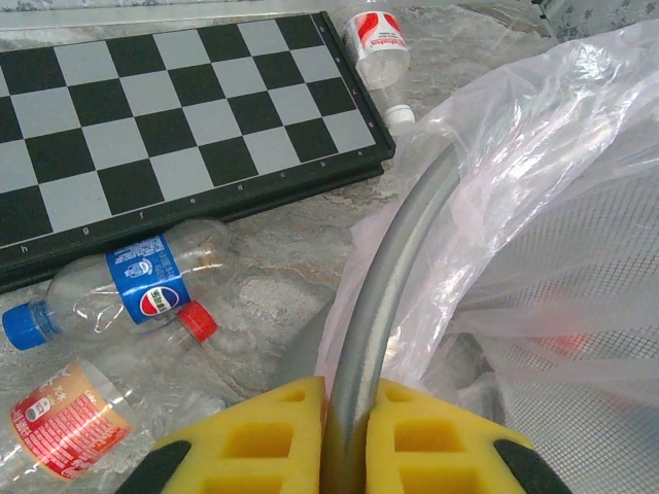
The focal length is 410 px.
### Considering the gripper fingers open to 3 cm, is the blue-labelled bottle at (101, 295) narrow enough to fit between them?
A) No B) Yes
A) No

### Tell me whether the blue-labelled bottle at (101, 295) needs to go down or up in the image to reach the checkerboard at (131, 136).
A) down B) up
B) up

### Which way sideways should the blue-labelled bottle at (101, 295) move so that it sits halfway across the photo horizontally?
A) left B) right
B) right

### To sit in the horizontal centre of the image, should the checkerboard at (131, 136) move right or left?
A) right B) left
A) right

